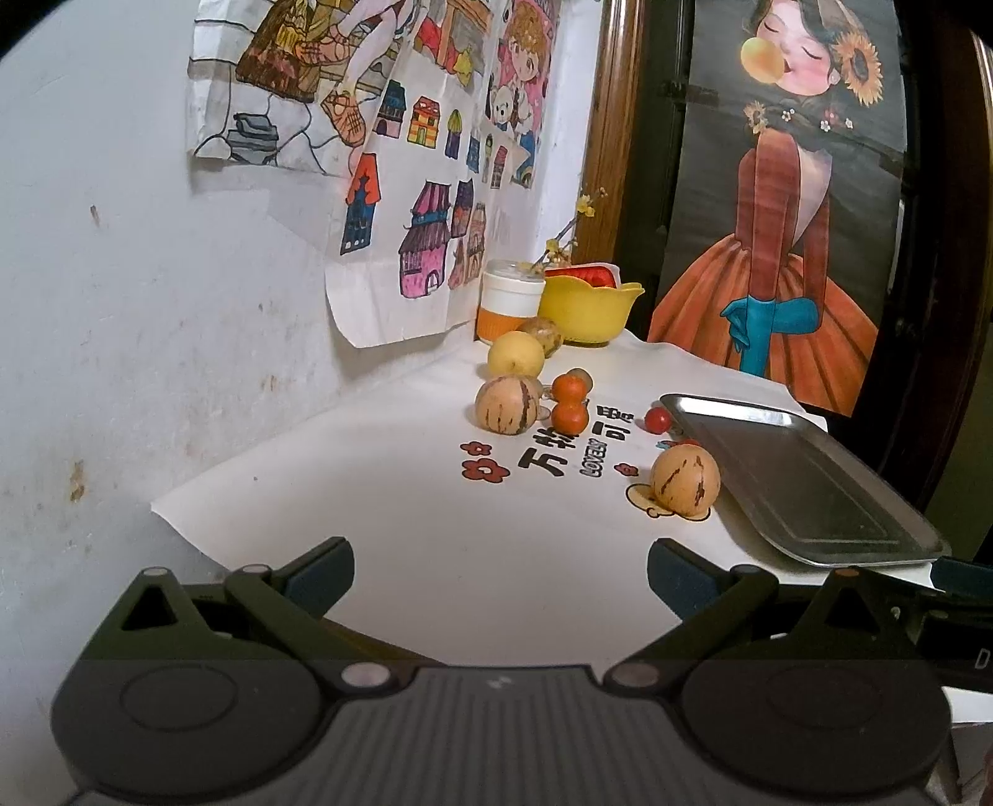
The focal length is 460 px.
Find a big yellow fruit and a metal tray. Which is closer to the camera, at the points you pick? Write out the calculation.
Big yellow fruit: at (515, 354), depth ≈ 43.1 cm
Metal tray: at (801, 488), depth ≈ 33.0 cm
Depths: 33.0 < 43.1
Answer: metal tray
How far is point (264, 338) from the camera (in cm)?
25.7
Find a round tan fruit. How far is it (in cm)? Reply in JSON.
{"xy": [684, 471], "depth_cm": 26.5}
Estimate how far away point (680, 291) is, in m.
0.957
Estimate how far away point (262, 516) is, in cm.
20.5
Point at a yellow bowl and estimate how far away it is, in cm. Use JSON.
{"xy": [588, 314], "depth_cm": 63.1}
